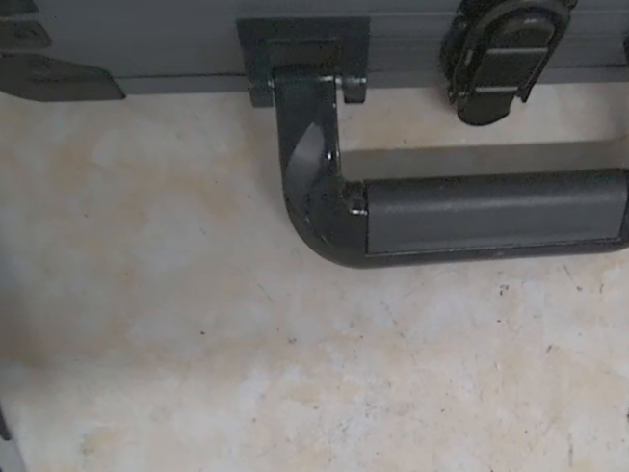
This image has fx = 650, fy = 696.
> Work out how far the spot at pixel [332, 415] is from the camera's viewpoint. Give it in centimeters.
Its depth is about 20.8 cm.
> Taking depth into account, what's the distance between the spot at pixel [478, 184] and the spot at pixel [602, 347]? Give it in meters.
About 0.071 m.
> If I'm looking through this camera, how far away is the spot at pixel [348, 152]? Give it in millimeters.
228 mm, roughly.
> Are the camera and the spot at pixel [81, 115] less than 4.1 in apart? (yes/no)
no
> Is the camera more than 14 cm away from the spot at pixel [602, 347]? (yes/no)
yes
